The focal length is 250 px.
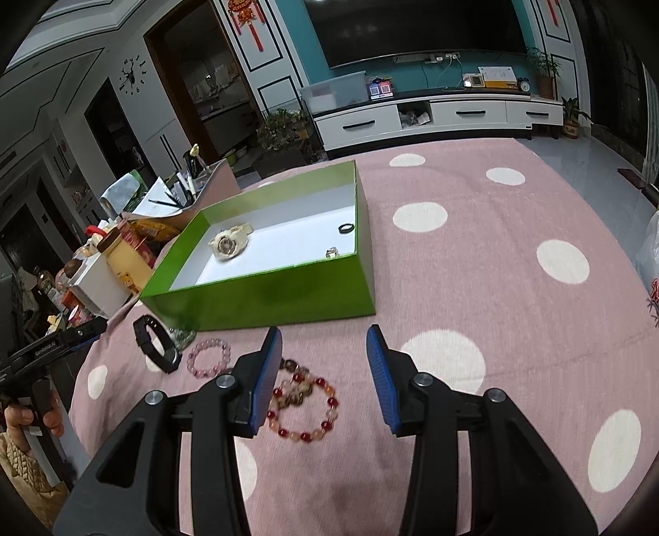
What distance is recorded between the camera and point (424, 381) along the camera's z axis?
7.4cm

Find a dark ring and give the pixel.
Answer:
(346, 228)

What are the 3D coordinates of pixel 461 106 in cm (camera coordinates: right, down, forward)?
(93.7, -111.4, 131.1)

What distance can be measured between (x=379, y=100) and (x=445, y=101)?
0.47 m

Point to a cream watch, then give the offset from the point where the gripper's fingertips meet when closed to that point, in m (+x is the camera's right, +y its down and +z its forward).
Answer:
(229, 243), offset (-0.150, -0.074, 0.242)

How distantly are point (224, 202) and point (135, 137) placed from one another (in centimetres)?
318.5

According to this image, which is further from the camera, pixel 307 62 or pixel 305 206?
pixel 307 62

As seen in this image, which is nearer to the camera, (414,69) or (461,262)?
(461,262)

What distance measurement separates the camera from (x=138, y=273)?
40.2 centimetres

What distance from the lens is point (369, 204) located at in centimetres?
36.8

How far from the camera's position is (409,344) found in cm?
19.3

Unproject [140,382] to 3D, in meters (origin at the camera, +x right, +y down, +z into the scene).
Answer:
(-0.248, 0.153, 0.246)

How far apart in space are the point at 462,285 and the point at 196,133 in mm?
2902

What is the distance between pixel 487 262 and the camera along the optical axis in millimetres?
221

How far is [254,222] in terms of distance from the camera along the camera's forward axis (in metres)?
0.41

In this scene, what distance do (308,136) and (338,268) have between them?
1.94 m

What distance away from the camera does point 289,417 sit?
177 millimetres

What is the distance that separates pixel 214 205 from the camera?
387 millimetres
